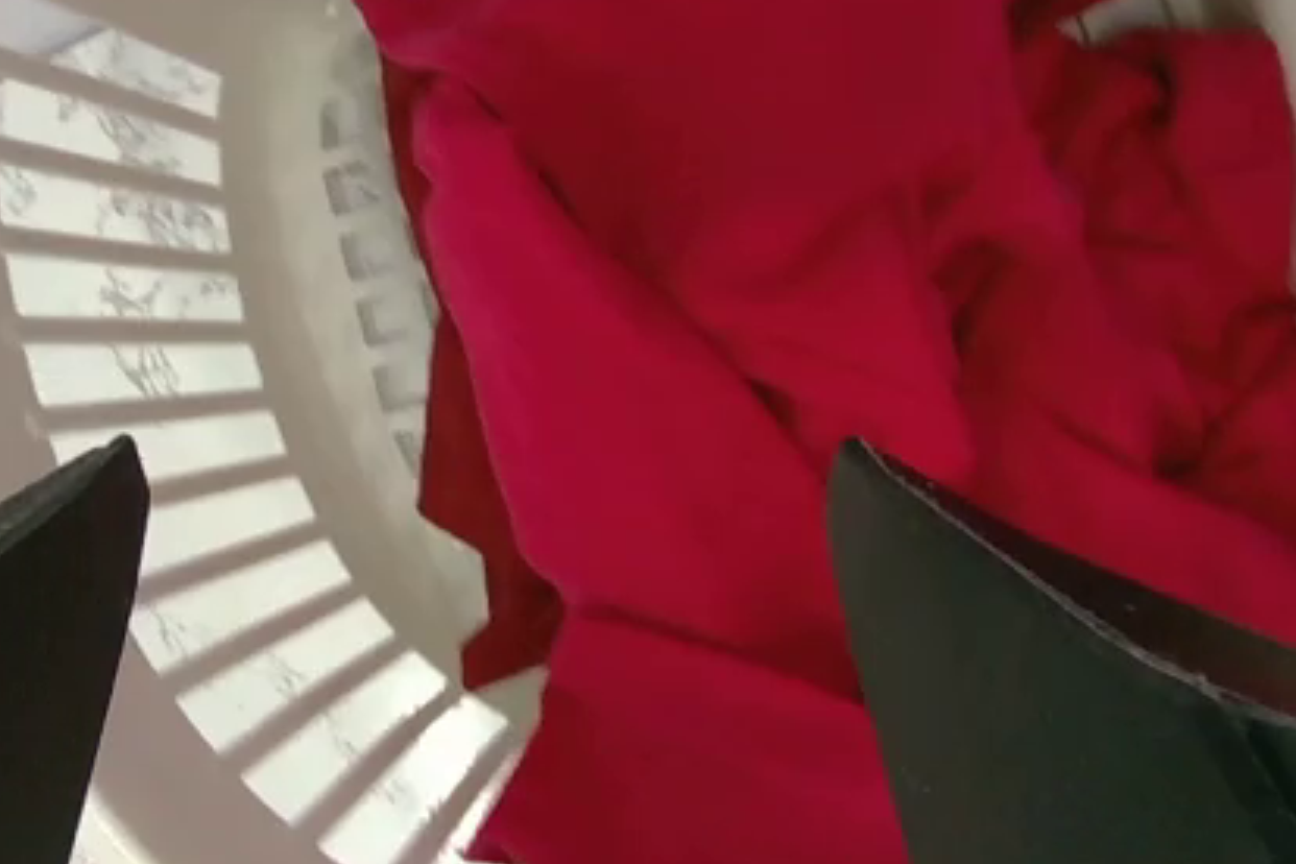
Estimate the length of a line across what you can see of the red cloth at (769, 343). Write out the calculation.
True size ≈ 23.3 cm
Opposite edges: (431, 442), (1291, 193)
Size in the image = sqrt((1291 - 431)^2 + (442 - 193)^2) = 895 px
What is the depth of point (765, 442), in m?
0.254
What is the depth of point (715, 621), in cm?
26.8
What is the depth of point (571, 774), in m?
0.267
